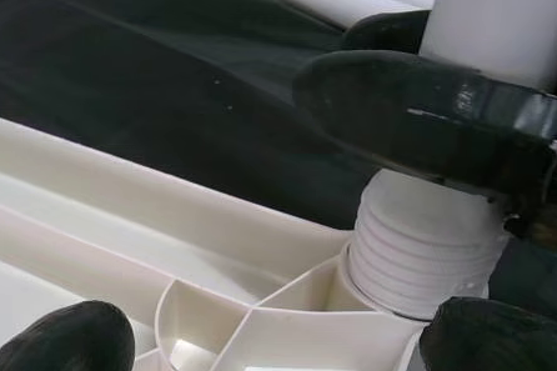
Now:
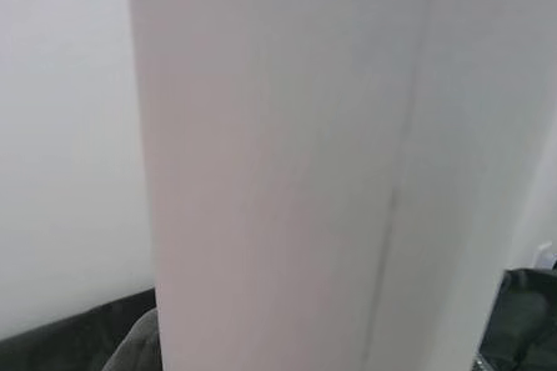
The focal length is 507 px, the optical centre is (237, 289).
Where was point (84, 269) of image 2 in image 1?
out of view
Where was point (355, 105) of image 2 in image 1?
out of view
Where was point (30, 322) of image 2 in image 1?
out of view
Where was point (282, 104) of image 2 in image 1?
out of view
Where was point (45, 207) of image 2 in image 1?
out of view
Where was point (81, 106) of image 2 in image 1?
out of view
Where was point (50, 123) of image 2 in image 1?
out of view
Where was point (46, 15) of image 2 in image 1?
out of view
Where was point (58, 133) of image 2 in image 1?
out of view
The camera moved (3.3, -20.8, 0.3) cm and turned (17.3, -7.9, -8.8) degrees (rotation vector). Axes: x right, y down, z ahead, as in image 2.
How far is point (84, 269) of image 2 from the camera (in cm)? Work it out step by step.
In image 1: out of view, so can't triangulate
Depth ≈ 56.6 cm
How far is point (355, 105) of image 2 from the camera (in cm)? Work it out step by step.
In image 1: out of view, so can't triangulate
Depth ≈ 4.3 cm
